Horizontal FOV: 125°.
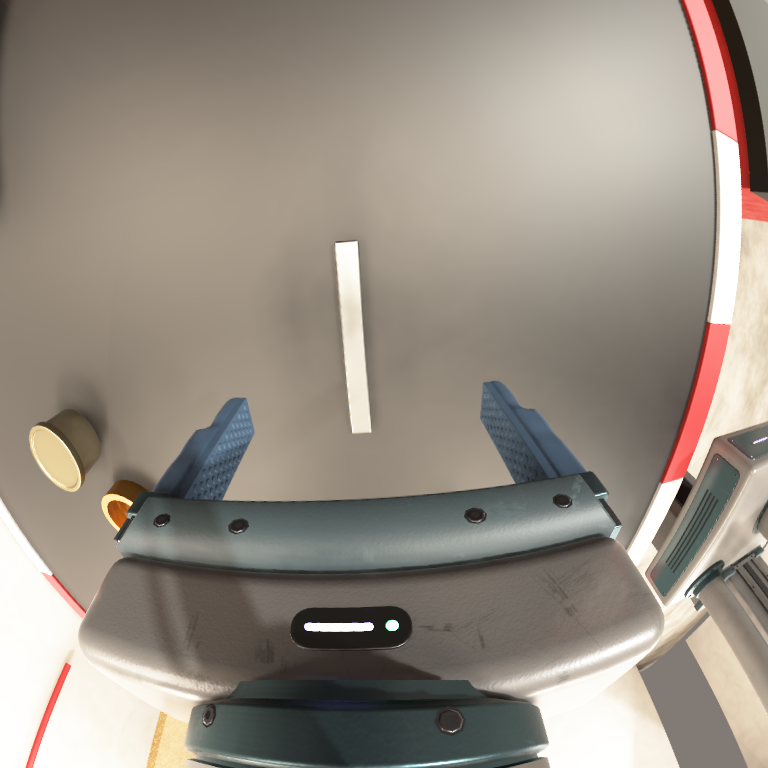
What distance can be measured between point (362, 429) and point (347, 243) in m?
0.15

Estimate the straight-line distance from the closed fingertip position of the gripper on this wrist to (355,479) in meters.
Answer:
0.19

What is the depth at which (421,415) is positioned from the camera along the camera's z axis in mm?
306

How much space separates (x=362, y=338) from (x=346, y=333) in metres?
0.01

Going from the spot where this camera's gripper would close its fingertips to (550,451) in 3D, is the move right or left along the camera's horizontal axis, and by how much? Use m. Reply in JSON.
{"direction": "right", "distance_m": 0.063}

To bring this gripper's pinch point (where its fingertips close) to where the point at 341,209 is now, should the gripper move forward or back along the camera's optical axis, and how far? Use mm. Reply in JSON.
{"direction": "forward", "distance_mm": 72}

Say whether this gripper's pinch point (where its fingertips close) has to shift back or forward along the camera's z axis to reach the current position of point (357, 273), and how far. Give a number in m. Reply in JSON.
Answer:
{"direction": "forward", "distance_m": 0.084}

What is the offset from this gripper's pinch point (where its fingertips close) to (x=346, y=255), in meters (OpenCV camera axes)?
(-0.018, -0.104, 0.079)

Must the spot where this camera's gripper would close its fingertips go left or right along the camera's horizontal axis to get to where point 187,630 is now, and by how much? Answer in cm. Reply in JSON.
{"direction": "left", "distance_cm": 2.4}

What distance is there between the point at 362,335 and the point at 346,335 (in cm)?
1.2

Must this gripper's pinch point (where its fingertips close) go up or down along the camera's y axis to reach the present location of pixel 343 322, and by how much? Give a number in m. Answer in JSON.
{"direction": "up", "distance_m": 0.058}

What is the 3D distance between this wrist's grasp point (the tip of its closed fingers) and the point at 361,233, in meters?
0.15

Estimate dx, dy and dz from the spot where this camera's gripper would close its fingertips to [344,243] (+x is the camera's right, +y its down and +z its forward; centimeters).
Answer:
(-1.9, -11.3, 7.5)

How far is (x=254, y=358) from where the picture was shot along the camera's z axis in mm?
278

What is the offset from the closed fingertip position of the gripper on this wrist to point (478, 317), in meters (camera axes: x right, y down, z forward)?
(0.085, -0.065, 0.110)

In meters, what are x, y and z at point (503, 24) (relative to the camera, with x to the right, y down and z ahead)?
(0.098, -0.296, 0.168)

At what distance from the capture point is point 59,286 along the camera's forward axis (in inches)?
9.25

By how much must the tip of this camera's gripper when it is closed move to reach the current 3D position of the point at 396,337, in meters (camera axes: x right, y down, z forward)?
(0.019, -0.048, 0.114)

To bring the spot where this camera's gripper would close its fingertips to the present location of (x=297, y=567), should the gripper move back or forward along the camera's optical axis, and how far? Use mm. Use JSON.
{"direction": "back", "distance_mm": 105}

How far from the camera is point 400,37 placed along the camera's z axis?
177 millimetres
